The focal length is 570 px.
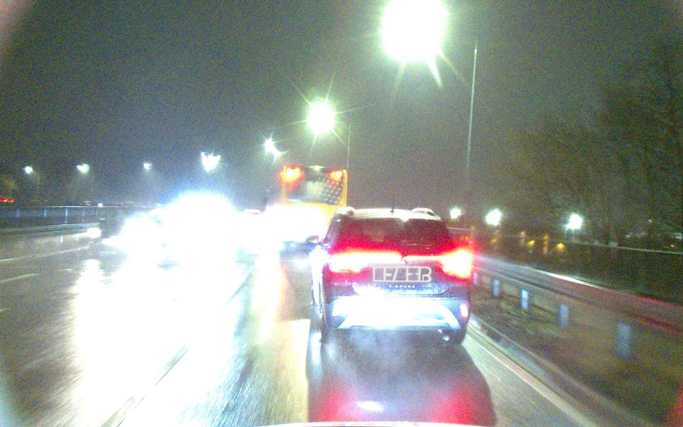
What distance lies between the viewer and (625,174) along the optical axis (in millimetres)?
18941

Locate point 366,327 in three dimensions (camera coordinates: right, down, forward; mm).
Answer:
(192, 1102, 5658)

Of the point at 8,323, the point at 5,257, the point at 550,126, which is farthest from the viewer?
the point at 550,126

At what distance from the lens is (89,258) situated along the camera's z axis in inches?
679

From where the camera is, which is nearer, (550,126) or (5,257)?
(5,257)

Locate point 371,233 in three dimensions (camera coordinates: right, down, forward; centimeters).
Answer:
(25, 23, 577)

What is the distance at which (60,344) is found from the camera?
21.0 ft

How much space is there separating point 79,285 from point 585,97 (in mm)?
16536

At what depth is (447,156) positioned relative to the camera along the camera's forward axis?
584 centimetres

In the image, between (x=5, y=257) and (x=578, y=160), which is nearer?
(x=5, y=257)

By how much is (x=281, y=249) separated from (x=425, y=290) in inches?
605

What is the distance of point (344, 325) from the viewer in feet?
18.7

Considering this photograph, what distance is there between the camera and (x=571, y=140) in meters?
20.3

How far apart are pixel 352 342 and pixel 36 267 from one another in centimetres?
1112

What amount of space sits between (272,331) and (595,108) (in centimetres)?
1855

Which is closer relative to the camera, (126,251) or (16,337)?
(16,337)

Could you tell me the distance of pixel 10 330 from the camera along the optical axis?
7.06 metres

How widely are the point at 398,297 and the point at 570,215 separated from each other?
56.6 feet

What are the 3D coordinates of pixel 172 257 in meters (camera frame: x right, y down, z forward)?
(-5.41, 1.41, 17.77)

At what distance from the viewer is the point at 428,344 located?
6105 millimetres

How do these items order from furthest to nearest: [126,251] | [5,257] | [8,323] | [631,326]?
[126,251] > [5,257] > [8,323] > [631,326]

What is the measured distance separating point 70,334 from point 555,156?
69.2 ft

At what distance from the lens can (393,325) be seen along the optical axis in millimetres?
5626
